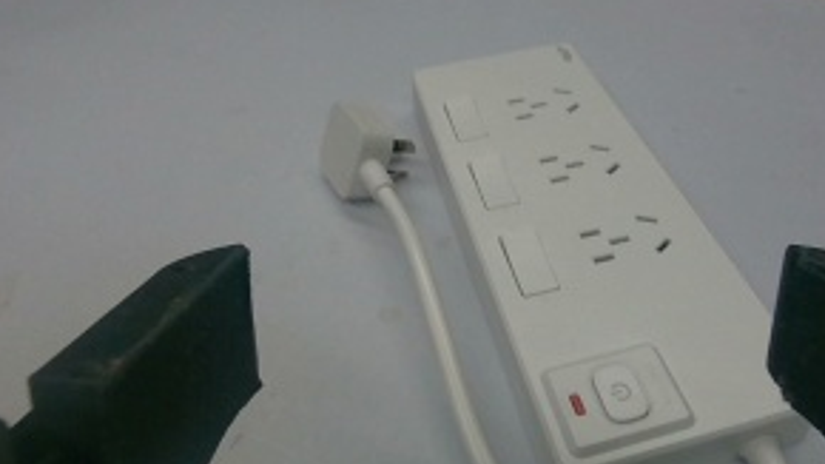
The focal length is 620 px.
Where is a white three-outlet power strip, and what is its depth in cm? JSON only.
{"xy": [630, 314], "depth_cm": 20.7}
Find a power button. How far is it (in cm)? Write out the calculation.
Position in the image: (615, 382)
Opposite edges: (608, 364), (632, 419)
Size in pixels = √((632 − 608)² + (419 − 364)²) = 60 px
Real size ≈ 1.8 cm
Distance from the camera = focal length × real size / size in pixels = 620 × 1.8 / 60 = 18.6 cm
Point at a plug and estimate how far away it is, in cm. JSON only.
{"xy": [359, 140], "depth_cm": 26.1}
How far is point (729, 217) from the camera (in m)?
0.27
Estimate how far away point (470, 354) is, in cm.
22.9
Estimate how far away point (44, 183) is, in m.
0.30
